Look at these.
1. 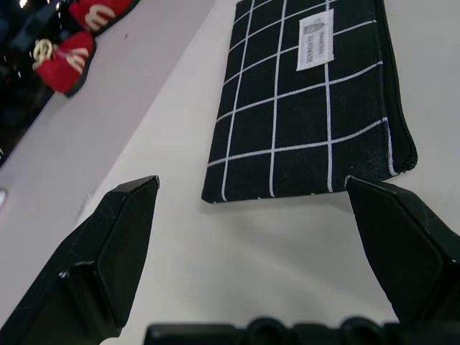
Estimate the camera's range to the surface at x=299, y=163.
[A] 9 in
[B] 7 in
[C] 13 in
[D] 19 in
[B] 7 in
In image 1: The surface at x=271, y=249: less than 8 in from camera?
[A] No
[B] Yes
[B] Yes
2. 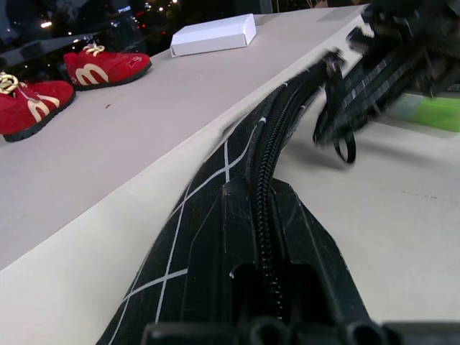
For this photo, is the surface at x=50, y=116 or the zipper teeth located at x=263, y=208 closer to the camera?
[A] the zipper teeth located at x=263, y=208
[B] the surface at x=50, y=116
[A] the zipper teeth located at x=263, y=208
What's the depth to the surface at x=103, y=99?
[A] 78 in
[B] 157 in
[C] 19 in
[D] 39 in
[C] 19 in
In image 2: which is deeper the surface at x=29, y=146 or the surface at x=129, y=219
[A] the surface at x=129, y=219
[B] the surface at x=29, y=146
[B] the surface at x=29, y=146
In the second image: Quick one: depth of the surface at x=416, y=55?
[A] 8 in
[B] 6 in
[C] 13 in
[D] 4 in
[B] 6 in
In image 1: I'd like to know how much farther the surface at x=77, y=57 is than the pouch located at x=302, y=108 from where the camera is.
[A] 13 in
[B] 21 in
[A] 13 in
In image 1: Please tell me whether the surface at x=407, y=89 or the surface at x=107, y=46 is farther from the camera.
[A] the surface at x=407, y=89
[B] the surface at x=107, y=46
[B] the surface at x=107, y=46
